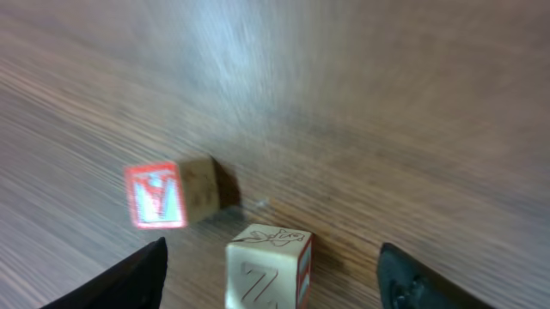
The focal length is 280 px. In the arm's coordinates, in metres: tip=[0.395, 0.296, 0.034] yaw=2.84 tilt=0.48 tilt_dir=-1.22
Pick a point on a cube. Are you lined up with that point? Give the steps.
Cube: at (170, 187)
Where the gripper would land: (292, 229)
Error right in the image ~ -0.052 m
Error up in the image ~ 0.017 m
Image right, in the arm's axes = (cos(yaw), sin(yaw)) = (cos(2.84), sin(2.84)) = (-0.955, 0.297)
Image up, in the arm's axes = (-sin(yaw), cos(yaw)) = (-0.297, -0.955)
Move = error right * image right + error up * image up = -0.052 * (-0.955, 0.297) + 0.017 * (-0.297, -0.955) = (0.045, -0.032) m
New position = tip + move = (0.395, 0.296) + (0.045, -0.032) = (0.440, 0.264) m
Length of the move = sqrt(0.045**2 + (-0.032)**2) = 0.055 m
Lined up (within 0.02 m)? 0.055 >= 0.02, so no
